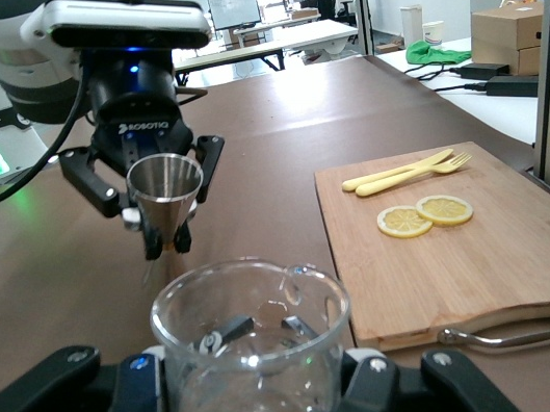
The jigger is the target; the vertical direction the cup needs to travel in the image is up.
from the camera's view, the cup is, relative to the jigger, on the right.
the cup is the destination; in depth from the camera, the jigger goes closer
